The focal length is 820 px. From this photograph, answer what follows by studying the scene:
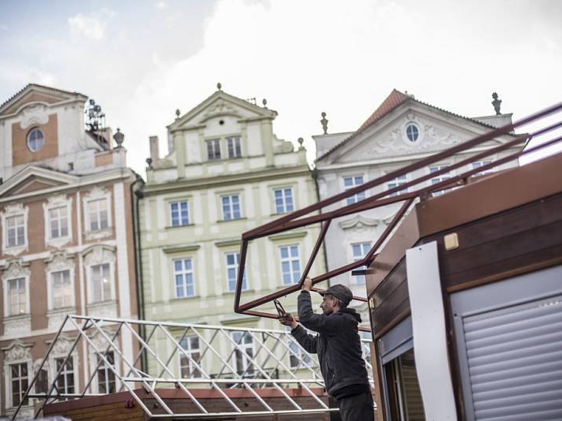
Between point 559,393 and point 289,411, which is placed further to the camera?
point 289,411

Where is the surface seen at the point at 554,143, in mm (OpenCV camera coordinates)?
(1982, -489, 5949)

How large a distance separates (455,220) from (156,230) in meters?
24.6

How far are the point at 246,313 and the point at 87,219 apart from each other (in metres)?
22.4

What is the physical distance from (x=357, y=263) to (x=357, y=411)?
7.13ft

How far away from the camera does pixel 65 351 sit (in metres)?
29.8

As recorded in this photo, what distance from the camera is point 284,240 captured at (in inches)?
1156

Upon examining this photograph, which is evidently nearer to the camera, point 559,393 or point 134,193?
point 559,393

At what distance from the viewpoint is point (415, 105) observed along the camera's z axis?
3014 cm

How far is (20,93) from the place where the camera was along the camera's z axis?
3275cm

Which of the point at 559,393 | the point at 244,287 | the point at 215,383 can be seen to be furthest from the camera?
the point at 244,287

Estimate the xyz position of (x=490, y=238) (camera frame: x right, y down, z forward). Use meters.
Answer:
(1.50, 0.20, 5.86)

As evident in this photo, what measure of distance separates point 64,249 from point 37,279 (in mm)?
1531

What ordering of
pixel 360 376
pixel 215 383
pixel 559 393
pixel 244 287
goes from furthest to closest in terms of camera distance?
1. pixel 244 287
2. pixel 215 383
3. pixel 360 376
4. pixel 559 393

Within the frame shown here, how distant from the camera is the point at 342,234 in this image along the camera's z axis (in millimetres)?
29357

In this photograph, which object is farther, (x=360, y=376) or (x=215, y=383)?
(x=215, y=383)

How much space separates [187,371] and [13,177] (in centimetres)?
1019

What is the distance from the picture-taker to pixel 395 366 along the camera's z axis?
775 centimetres

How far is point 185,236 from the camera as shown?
29887 mm

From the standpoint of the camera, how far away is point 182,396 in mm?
14779

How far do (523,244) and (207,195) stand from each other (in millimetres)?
24973

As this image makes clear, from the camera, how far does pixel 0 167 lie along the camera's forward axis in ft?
107

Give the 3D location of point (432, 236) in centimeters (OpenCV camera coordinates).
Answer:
(117, 20, 633)
